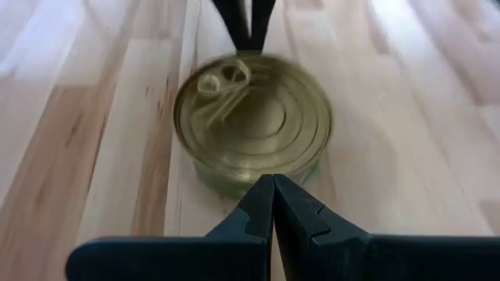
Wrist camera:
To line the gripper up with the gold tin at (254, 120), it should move 0.9 centimetres left and 1.5 centimetres up.
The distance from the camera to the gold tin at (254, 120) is 15.4 centimetres.
